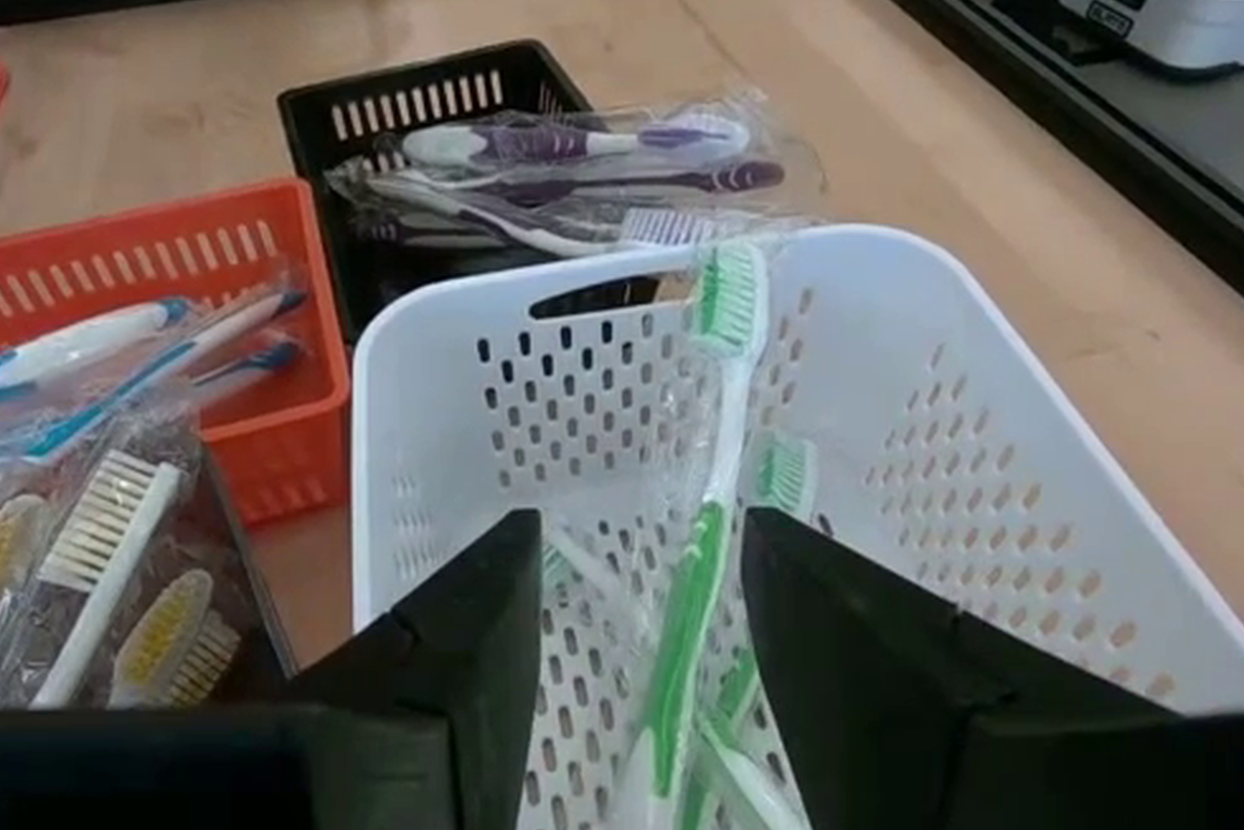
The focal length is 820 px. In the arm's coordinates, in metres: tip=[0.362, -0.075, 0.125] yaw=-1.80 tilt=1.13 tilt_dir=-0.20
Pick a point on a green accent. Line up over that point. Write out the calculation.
Green accent: pixel (694, 590)
Going straight down, the gripper lands at: (634, 752)
Gap right in the image ~ 0.014 m
Gap up in the image ~ 0.030 m
Image right, in the arm's axes = (cos(yaw), sin(yaw)) = (cos(-1.80), sin(-1.80)) = (-0.227, -0.974)
Image up, in the arm's axes = (-sin(yaw), cos(yaw)) = (0.974, -0.227)
Move = gap right * image right + gap up * image up = 0.014 * (-0.227, -0.974) + 0.030 * (0.974, -0.227) = (0.026, -0.020) m
New position = tip + move = (0.362, -0.075) + (0.026, -0.020) = (0.388, -0.095) m
Distance to move = sqrt(0.026**2 + (-0.020)**2) = 0.033 m
Lined up to begin with (within 0.02 m)? 0.033 >= 0.02, so no
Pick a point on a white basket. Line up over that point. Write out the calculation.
White basket: pixel (981, 496)
Going straight down, the gripper lands at: (634, 752)
Gap right in the image ~ 0.086 m
Gap up in the image ~ 0.058 m
Image right, in the arm's axes = (cos(yaw), sin(yaw)) = (cos(-1.80), sin(-1.80)) = (-0.227, -0.974)
Image up, in the arm's axes = (-sin(yaw), cos(yaw)) = (0.974, -0.227)
Move = gap right * image right + gap up * image up = 0.086 * (-0.227, -0.974) + 0.058 * (0.974, -0.227) = (0.037, -0.097) m
New position = tip + move = (0.362, -0.075) + (0.037, -0.097) = (0.399, -0.172) m
Distance to move = sqrt(0.037**2 + (-0.097)**2) = 0.104 m
Lined up to begin with (within 0.02 m)? 0.104 >= 0.02, so no
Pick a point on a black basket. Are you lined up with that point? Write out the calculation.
Black basket: pixel (344, 115)
Going straight down, the gripper lands at: (634, 752)
Gap right in the image ~ -0.106 m
Gap up in the image ~ 0.257 m
Image right, in the arm's axes = (cos(yaw), sin(yaw)) = (cos(-1.80), sin(-1.80)) = (-0.227, -0.974)
Image up, in the arm's axes = (-sin(yaw), cos(yaw)) = (0.974, -0.227)
Move = gap right * image right + gap up * image up = -0.106 * (-0.227, -0.974) + 0.257 * (0.974, -0.227) = (0.274, 0.045) m
New position = tip + move = (0.362, -0.075) + (0.274, 0.045) = (0.636, -0.030) m
Distance to move = sqrt(0.274**2 + 0.045**2) = 0.278 m
Lined up (within 0.02 m)? 0.278 >= 0.02, so no
